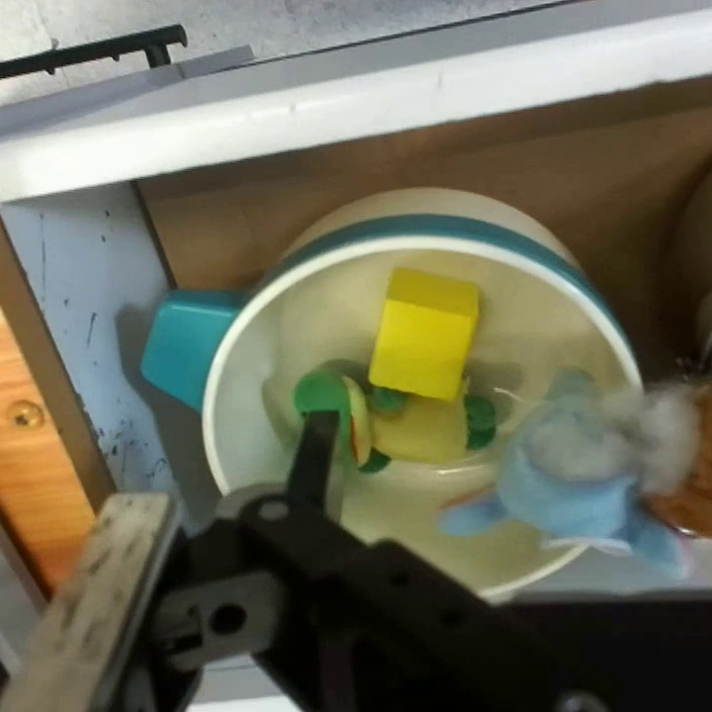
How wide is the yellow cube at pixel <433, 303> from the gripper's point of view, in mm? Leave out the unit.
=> 28
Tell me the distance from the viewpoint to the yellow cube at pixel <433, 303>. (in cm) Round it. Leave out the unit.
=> 22
